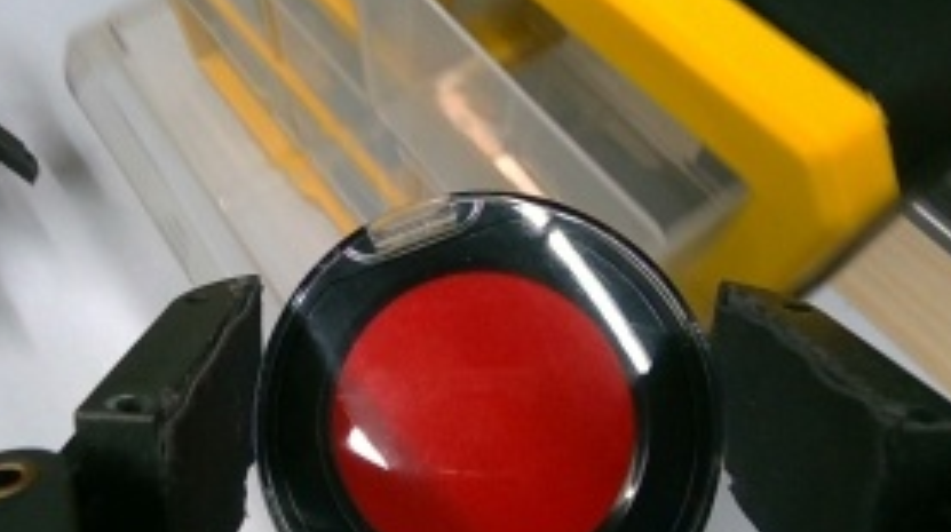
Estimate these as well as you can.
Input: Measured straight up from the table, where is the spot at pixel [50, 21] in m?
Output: about 0.000 m
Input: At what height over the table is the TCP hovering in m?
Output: about 0.315 m
